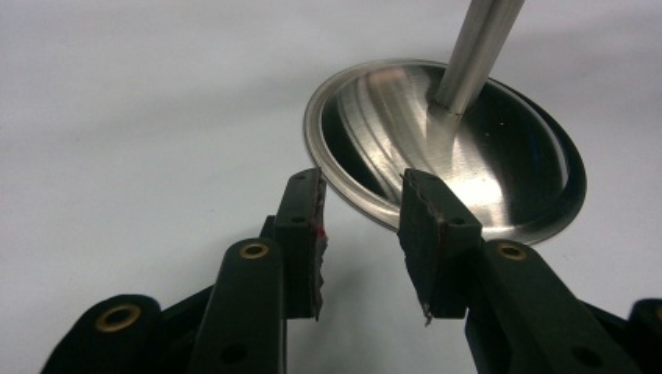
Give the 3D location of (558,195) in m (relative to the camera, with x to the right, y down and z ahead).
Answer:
(0.107, 0.004, 0.158)

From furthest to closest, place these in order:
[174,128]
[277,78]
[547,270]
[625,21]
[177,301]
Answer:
1. [625,21]
2. [277,78]
3. [174,128]
4. [177,301]
5. [547,270]

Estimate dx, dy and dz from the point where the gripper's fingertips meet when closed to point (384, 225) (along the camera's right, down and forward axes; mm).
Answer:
(12, 14, 29)

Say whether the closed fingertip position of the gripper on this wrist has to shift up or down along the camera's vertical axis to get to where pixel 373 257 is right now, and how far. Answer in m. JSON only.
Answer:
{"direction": "down", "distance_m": 0.025}

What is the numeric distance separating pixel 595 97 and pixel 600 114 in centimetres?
2.1

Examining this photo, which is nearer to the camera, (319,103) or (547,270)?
(547,270)

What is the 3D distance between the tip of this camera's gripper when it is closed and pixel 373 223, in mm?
34

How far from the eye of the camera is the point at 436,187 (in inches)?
3.51

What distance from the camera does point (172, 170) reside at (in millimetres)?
153

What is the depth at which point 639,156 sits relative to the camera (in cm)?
18.8

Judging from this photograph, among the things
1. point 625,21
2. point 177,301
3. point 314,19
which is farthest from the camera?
point 625,21

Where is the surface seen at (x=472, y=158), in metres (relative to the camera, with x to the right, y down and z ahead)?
(0.069, -0.014, 0.166)

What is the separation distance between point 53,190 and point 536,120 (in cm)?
24.0

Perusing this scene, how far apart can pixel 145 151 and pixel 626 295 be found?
8.32 inches

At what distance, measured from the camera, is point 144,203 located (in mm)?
139

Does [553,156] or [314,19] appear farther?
[314,19]

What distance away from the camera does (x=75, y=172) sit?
14.7 cm

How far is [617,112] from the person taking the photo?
21.5cm

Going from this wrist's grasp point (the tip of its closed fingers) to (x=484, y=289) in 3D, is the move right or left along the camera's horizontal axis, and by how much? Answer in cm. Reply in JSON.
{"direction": "right", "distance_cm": 2.0}

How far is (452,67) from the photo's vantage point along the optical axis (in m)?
0.153

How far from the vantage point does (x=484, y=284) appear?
0.212ft

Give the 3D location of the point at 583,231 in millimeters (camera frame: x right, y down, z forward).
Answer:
(112, 19, 149)

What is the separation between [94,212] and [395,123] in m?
0.143

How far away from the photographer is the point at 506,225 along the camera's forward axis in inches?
5.68

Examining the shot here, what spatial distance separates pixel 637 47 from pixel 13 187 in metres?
0.434

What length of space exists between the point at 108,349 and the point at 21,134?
164mm

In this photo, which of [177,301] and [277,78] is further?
[277,78]
